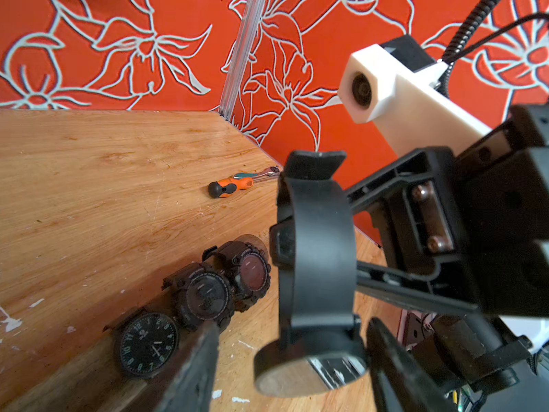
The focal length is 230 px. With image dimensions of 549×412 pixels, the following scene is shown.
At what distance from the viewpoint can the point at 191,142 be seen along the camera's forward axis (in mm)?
623

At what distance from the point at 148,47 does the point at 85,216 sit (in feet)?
1.357

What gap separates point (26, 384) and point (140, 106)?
0.572m

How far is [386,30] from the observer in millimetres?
503

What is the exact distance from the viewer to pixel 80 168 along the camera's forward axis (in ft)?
1.293

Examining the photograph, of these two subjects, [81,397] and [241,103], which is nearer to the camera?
[81,397]

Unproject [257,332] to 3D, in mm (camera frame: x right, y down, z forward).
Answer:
(-22, 162, 323)

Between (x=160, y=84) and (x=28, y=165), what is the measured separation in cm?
35.4

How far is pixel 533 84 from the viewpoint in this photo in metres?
0.402

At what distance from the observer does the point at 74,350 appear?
234 mm

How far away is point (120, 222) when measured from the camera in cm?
33.8

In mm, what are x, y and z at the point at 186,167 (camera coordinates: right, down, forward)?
(-193, -81, 523)

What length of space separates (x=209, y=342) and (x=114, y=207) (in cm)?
34.0

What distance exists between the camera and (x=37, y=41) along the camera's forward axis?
1.399ft

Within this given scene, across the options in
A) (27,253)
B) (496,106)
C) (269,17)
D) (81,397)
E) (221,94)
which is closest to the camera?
(81,397)

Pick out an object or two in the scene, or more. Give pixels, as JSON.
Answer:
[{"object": "watch", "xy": [312, 256]}]

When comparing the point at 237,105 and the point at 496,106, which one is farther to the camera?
the point at 237,105

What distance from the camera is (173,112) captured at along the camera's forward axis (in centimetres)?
70.0
